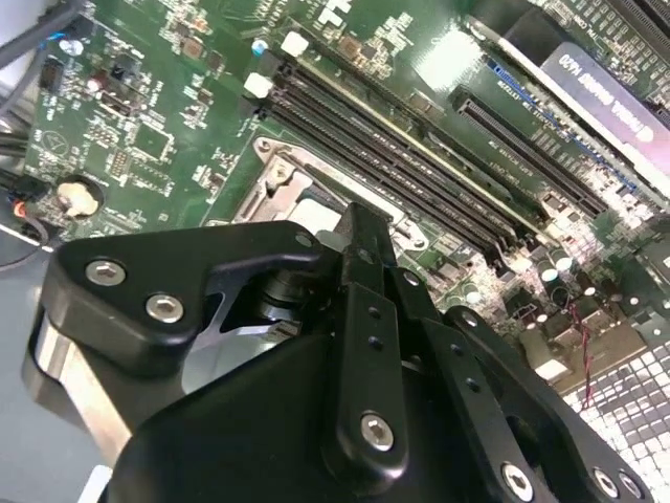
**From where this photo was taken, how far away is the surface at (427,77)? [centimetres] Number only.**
17.3

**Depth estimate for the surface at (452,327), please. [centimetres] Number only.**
11.2

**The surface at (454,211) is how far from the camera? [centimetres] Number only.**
20.6

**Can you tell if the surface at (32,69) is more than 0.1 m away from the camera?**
Yes.

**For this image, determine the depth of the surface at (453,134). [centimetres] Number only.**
18.7

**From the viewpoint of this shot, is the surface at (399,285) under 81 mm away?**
No.

